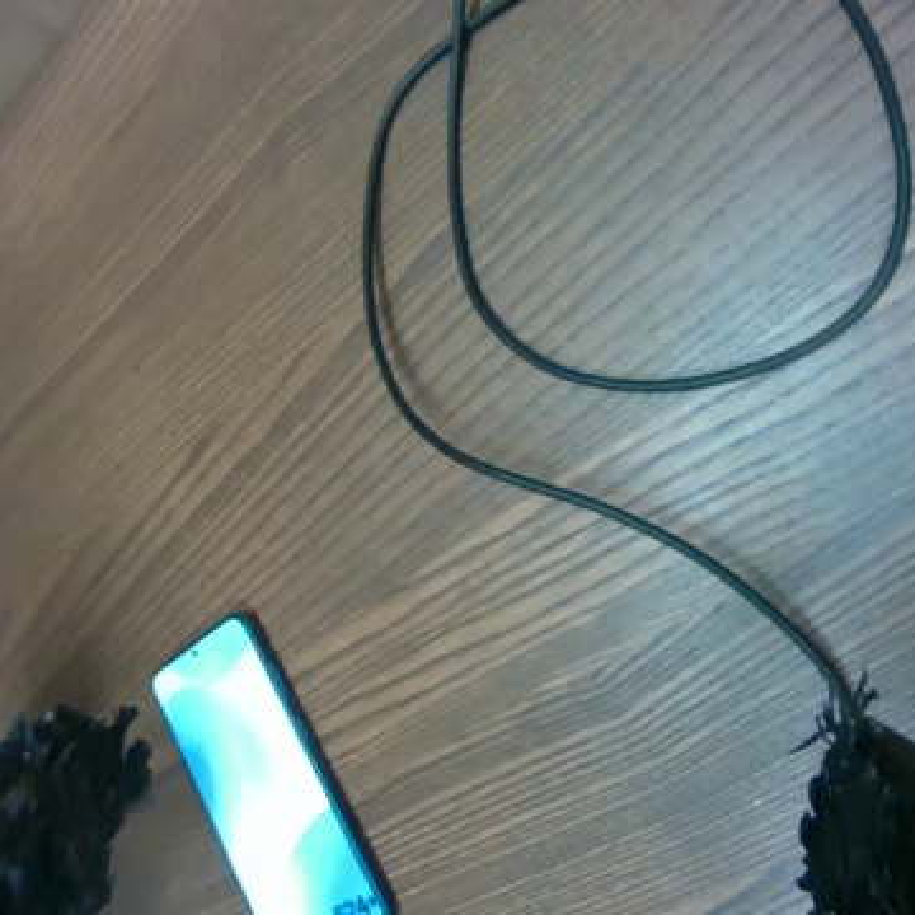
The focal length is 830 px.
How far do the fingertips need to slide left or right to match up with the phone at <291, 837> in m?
left by 0.089
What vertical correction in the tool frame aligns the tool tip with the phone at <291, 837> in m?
down by 0.252
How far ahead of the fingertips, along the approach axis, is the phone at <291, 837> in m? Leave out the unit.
0.203
